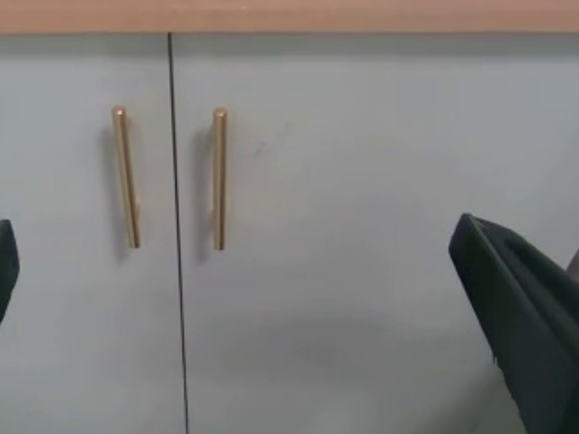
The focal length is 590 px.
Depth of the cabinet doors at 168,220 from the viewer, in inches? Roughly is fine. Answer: The cabinet doors at 168,220 sits about 20 in away.
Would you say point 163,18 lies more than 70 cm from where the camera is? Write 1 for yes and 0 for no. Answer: 0
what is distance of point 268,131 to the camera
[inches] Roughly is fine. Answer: The depth is 18 in.
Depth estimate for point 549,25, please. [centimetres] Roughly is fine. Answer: 42 cm.
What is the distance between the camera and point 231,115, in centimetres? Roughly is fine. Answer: Looks like 45 cm.
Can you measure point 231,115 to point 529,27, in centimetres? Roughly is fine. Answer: About 20 cm apart.
